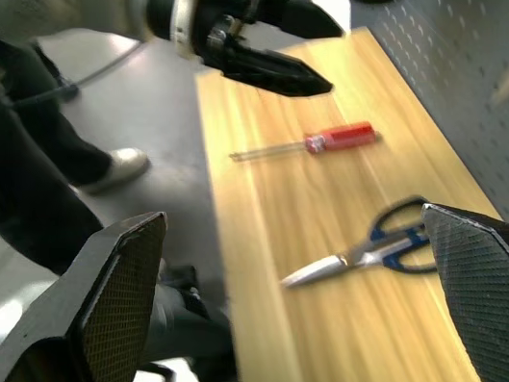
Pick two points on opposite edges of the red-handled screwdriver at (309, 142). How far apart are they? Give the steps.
Physical size ~ 18.5 cm
Opposite edges: (231, 157), (374, 131)
Size in pixels = sqrt((374 - 231)**2 + (157 - 131)**2) = 145 px
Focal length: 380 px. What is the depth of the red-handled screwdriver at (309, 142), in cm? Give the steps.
Depth = focal length * physical size / size in pixels = 380 * 18.5 / 145 = 48.5 cm
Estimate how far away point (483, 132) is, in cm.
37.4
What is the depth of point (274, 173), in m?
0.470
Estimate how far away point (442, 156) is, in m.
0.434
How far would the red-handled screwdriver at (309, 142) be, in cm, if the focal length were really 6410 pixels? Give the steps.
Depth = focal length * physical size / size in pixels = 6410 * 18.5 / 145 = 817.8 cm
